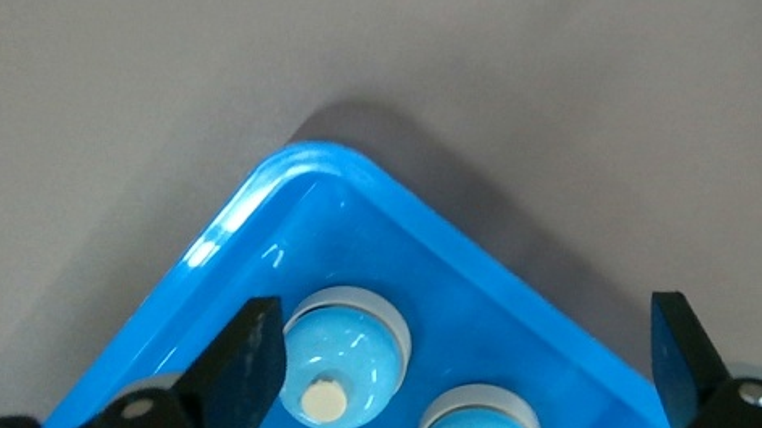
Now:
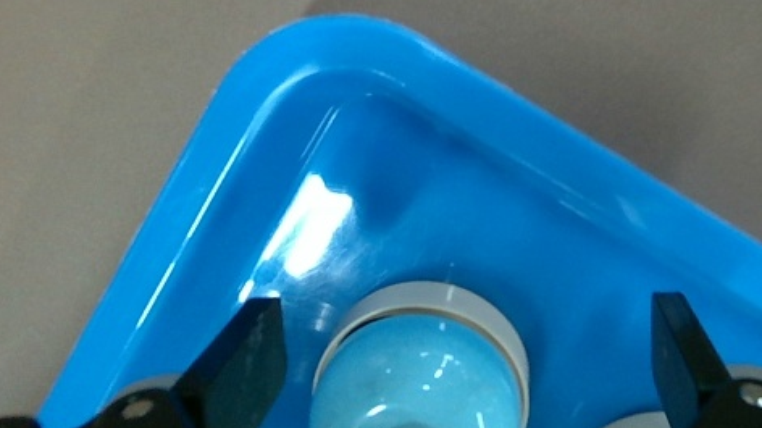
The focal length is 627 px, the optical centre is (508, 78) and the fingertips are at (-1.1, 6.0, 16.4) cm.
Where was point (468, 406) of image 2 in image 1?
[369, 364]
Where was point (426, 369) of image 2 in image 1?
[347, 340]
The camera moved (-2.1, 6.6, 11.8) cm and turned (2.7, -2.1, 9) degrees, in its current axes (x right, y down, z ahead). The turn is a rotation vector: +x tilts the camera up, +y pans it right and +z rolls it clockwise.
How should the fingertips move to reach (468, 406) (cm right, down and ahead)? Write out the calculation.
Same point in image 1: (369, 364)
Lens distortion: small
Without the rotation = (369, 364) rotated by (-2.7, 2.1, -9) degrees = (439, 415)
Disparity in x = 439 − 468 = -29 px
Pixels from centre = 439 − 508 = -69 px
Depth = (focal length × move right − pixels from centre × move ahead) ÷ disparity = (627 × (-2.1) − (-69) × 11.8) ÷ (-29) = (-1316.7 − (-814.2)) ÷ (-29) = -502.5 ÷ (-29) = 17.3 cm
Right of the camera = (x − centre x) × depth ÷ focal length = (468 − 508) × 17.3 ÷ 627 = -1.1 cm
Down from the camera = (y − centre y) × depth ÷ focal length = (406 − 78) × 17.3 ÷ 627 = 9.1 cm
From the fingertips = (right, down, depth) − fingertips = (-1.1, 9.1, 17.3) − (-1.1, 6.0, 16.4) = (0.0, 3.1, 0.9) cm
Between the fingers? no
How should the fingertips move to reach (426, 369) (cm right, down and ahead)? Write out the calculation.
Same point in image 1: (347, 340)
Lens distortion: small
Without the rotation = (347, 340) rotated by (-2.7, 2.1, -9) degrees = (414, 394)
Disparity in y = 394 − 369 = 25 px
Pixels from centre = 394 − 78 = 316 px
Depth = (focal length × move down − pixels from centre × move ahead) ÷ disparity = (627 × 6.6 − 316 × 11.8) ÷ 25 = (4138.2 − 3728.8) ÷ 25 = 409.4 ÷ 25 = 16.4 cm
Right of the camera = (x − centre x) × depth ÷ focal length = (426 − 508) × 16.4 ÷ 627 = -2.1 cm
Down from the camera = (y − centre y) × depth ÷ focal length = (369 − 78) × 16.4 ÷ 627 = 7.6 cm
From the fingertips = (right, down, depth) − fingertips = (-2.1, 7.6, 16.4) − (-1.1, 6.0, 16.4) = (-1.0, 1.6, 0.0) cm
Between the fingers? maybe
